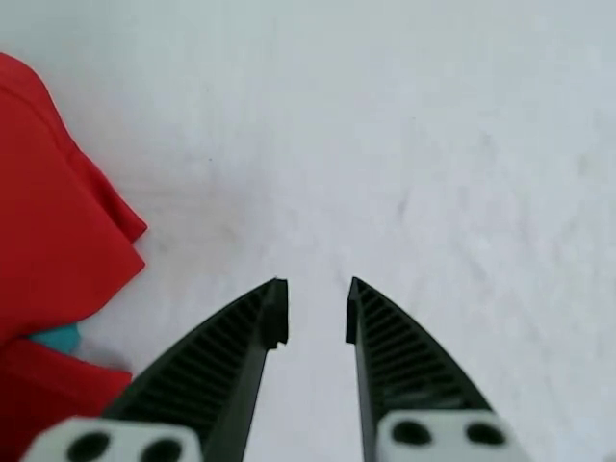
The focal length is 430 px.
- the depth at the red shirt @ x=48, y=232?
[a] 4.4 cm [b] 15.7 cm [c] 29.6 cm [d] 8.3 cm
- [b]
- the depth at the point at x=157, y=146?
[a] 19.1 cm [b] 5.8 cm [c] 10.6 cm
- [a]
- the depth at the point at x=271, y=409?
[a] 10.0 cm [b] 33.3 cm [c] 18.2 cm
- [c]
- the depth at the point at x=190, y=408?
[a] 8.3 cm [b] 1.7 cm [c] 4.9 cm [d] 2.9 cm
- [a]
